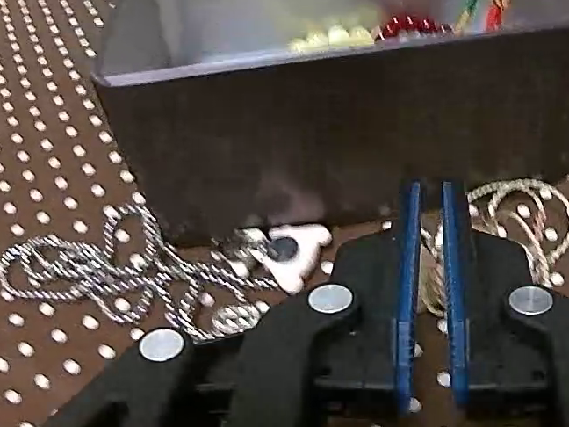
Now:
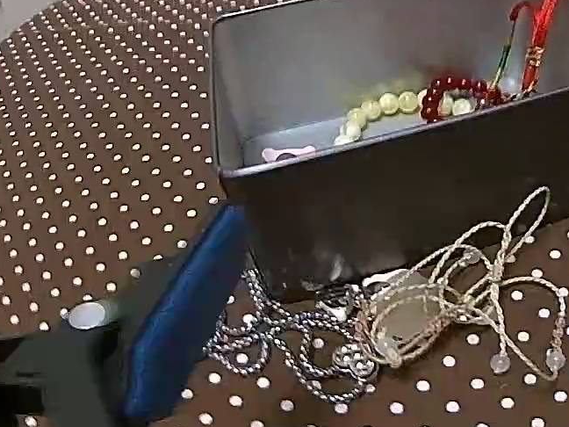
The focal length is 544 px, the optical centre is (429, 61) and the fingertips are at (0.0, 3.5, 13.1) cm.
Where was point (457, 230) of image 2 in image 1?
[391, 186]
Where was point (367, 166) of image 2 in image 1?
[279, 92]
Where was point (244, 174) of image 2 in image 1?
[126, 84]
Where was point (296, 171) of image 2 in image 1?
[189, 88]
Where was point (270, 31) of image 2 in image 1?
out of view
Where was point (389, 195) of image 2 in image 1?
[308, 133]
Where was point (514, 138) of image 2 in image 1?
[465, 82]
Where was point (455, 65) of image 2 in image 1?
[418, 3]
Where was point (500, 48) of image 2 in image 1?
out of view
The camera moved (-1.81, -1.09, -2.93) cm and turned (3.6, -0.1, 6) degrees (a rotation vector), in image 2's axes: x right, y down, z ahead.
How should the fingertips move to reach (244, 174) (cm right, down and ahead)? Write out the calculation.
In image 1: (126, 84)
Lens distortion: too large to triangulate
Depth by eye ~ 13.6 cm
Right of the camera ~ -4.9 cm
Down from the camera ~ 3.0 cm
Offset = (right, down, depth) - fingertips = (-4.9, 3.0, 13.6) - (0.0, 3.5, 13.1) = (-4.9, -0.5, 0.5) cm
Between the fingers? maybe
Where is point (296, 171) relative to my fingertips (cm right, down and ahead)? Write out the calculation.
In image 1: (189, 88)
Lens distortion: too large to triangulate
Depth by eye ~ 14.1 cm
Right of the camera ~ -3.6 cm
Down from the camera ~ 3.0 cm
Offset = (right, down, depth) - fingertips = (-3.6, 3.0, 14.1) - (0.0, 3.5, 13.1) = (-3.6, -0.5, 1.0) cm
Between the fingers? maybe
